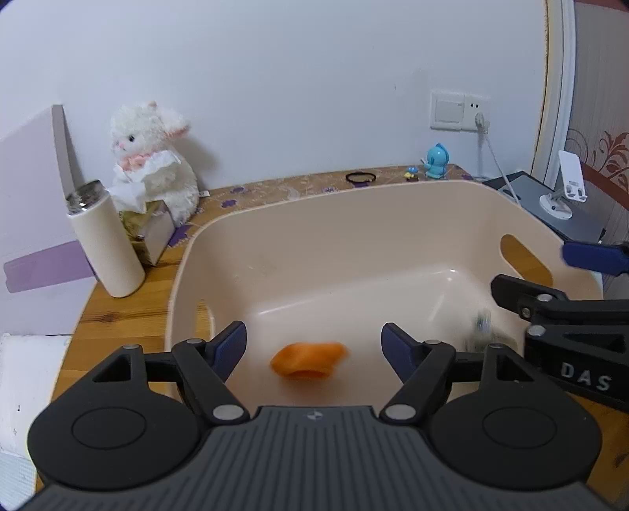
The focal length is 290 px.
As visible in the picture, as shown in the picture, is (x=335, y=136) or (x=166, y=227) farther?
(x=335, y=136)

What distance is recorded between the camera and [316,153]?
0.57 m

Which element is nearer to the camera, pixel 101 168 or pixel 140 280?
pixel 140 280

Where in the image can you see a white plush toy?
[151, 157]

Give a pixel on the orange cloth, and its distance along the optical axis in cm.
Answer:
(308,360), 23.7 cm

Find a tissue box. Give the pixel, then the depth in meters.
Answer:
(151, 232), 0.380 meters

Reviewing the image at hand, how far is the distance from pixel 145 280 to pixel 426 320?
0.36 meters

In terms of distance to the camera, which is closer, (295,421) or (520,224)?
(295,421)

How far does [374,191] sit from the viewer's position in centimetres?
26.4

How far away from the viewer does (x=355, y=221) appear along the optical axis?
27.6 cm

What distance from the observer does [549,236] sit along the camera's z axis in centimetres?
19.5

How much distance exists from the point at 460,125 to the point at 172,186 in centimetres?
61.7

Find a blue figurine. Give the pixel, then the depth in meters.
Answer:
[434, 161], 0.536 meters

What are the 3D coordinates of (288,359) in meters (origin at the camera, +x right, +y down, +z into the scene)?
(-0.024, 0.090, 0.241)

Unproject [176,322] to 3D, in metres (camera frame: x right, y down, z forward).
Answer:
(-0.082, 0.040, 0.156)

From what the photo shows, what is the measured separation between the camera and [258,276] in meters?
0.28

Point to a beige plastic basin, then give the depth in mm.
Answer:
(353, 204), 267 mm

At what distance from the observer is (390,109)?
0.53 meters

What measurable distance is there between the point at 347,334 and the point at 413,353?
17.3 centimetres

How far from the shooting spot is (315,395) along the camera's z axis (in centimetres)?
22.8

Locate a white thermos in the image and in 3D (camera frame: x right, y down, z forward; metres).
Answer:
(104, 244), at (-0.256, -0.013, 0.287)

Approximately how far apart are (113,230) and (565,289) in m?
0.47

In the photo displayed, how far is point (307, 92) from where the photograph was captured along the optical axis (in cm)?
49.1
